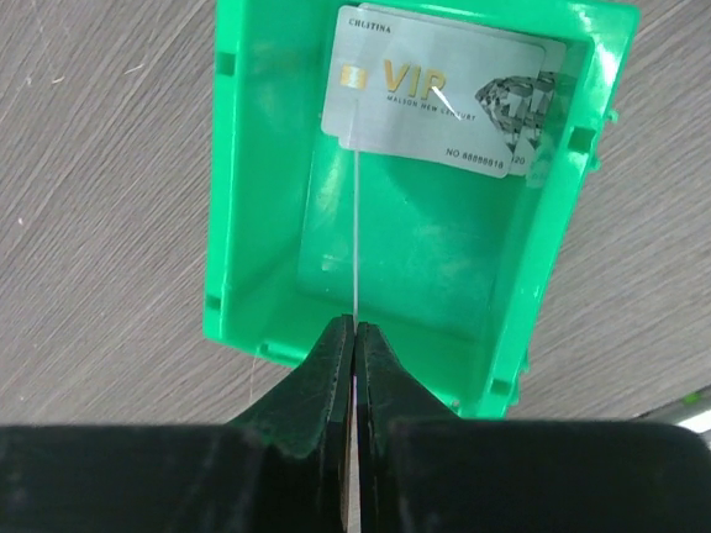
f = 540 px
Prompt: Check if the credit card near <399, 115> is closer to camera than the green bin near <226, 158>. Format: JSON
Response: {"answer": false}

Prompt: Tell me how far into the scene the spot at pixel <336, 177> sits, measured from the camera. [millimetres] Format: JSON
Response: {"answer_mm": 256}

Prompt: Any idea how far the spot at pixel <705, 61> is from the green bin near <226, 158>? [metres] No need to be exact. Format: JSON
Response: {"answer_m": 0.18}

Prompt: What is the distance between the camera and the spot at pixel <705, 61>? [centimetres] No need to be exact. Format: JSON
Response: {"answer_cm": 20}

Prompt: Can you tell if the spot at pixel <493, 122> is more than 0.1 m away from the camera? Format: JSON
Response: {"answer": true}

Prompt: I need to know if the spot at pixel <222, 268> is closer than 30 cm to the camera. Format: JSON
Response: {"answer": true}

